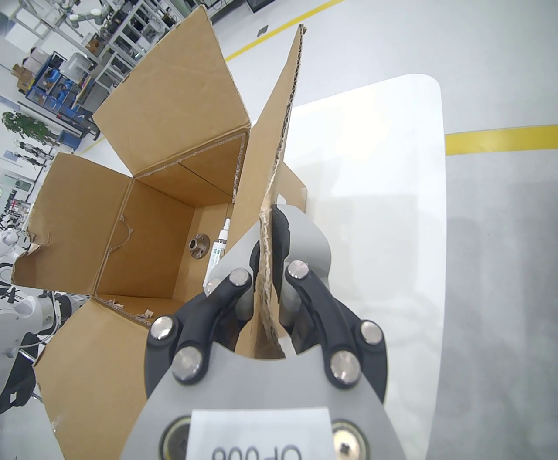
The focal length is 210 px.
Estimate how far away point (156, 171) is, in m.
0.368
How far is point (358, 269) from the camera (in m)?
0.273
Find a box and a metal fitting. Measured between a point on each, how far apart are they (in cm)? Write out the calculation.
Box: pixel (152, 227), depth ≈ 43.6 cm
Metal fitting: pixel (198, 246), depth ≈ 44.5 cm
Difference across the image ≈ 10.1 cm
Depth difference = 44.5 - 43.6 = 0.9 cm
Distance = sqrt(difference across the image^2 + depth difference^2) = sqrt(10.1^2 + 0.9^2) = 10.1 cm
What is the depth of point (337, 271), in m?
0.288
